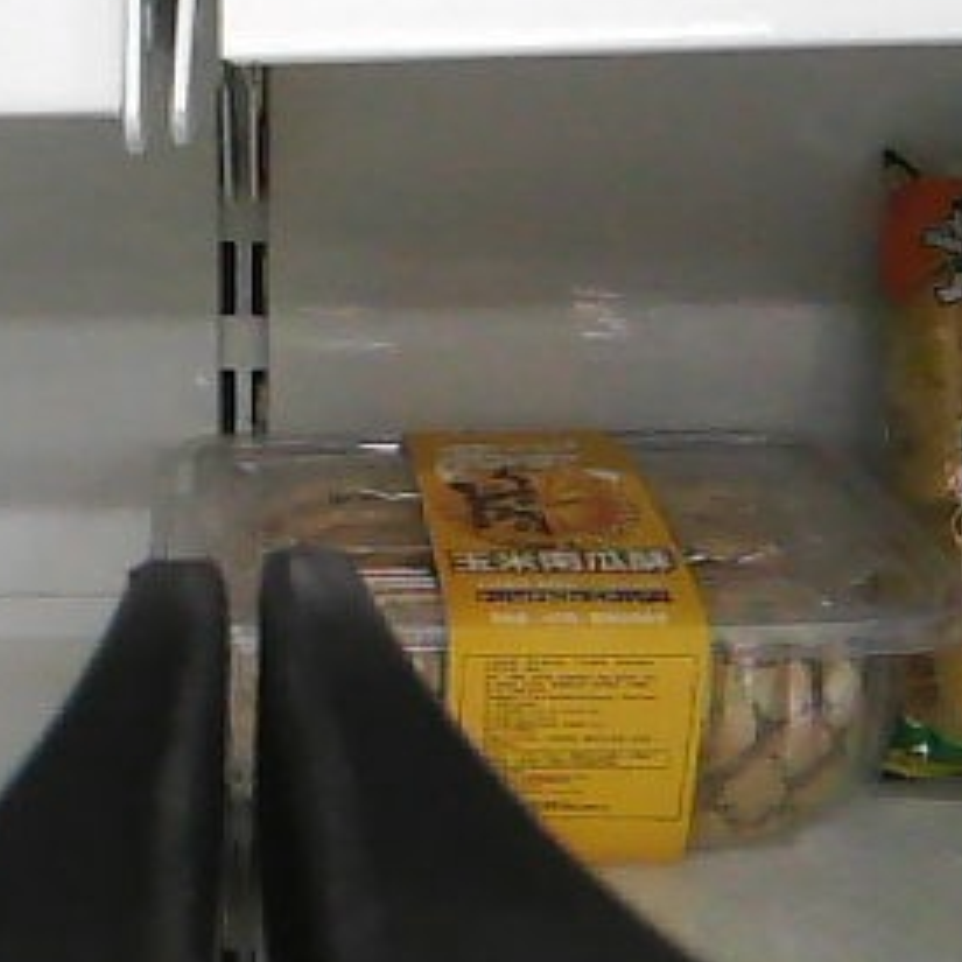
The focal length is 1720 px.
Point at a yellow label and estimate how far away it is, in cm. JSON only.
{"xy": [571, 596], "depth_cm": 49.7}
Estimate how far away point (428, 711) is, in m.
0.094
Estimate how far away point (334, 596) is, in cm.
10.9
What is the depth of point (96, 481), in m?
0.658
